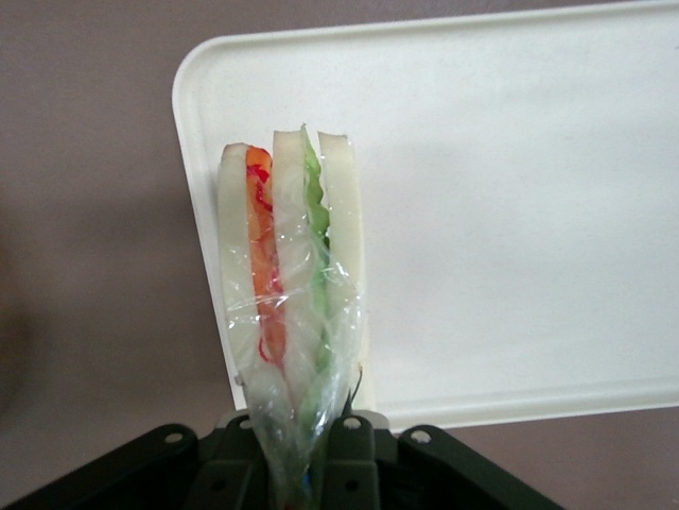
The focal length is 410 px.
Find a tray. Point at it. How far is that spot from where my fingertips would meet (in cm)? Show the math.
Where the fingertips would meet: pixel (311, 392), depth ≈ 16.3 cm
Tray: pixel (515, 137), depth ≈ 24.6 cm
Forward = object depth - fingertip depth = 24.6 - 16.3 = 8.3 cm
Right of the fingertips ≈ 11.6 cm
Down from the fingertips ≈ -12.6 cm
Straight-line distance = √(forward² + right² + down²) = √(8.3² + 11.6² + (-12.6)²) = 19.0 cm
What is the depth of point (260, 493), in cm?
9.8
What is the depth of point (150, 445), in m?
0.10
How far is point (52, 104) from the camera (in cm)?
23.4
